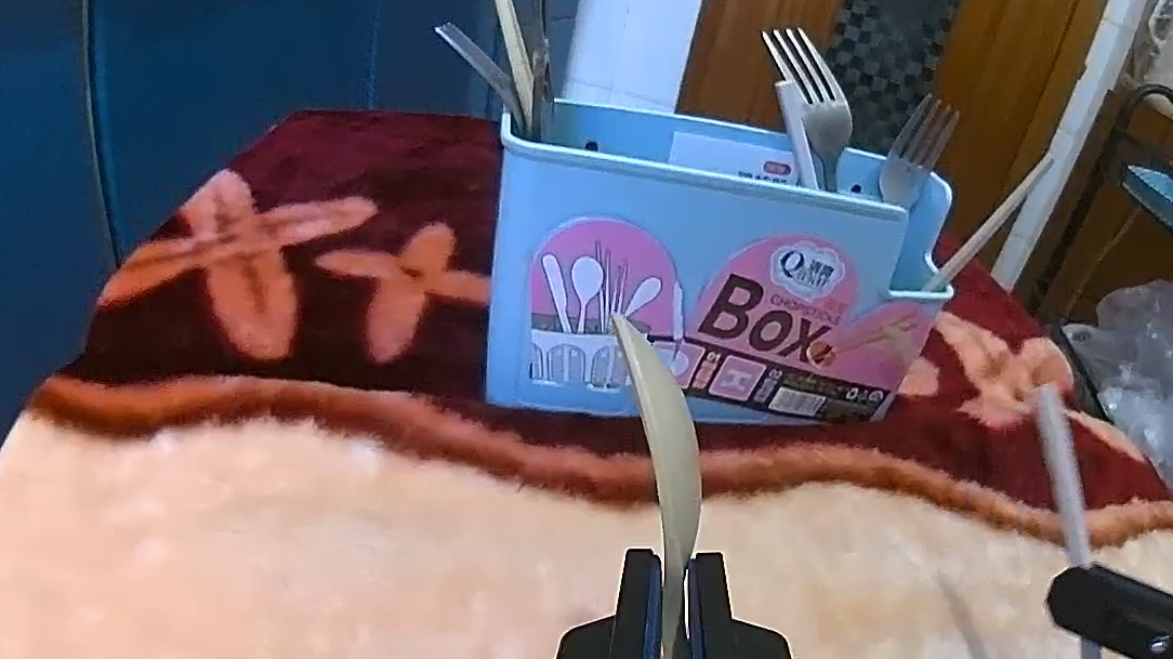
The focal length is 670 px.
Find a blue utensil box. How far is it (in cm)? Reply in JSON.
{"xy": [781, 303], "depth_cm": 24.4}
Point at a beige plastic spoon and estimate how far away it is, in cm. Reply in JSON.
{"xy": [668, 420], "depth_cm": 12.5}
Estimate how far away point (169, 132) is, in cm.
51.4
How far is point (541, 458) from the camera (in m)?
0.236
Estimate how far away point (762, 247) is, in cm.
22.6
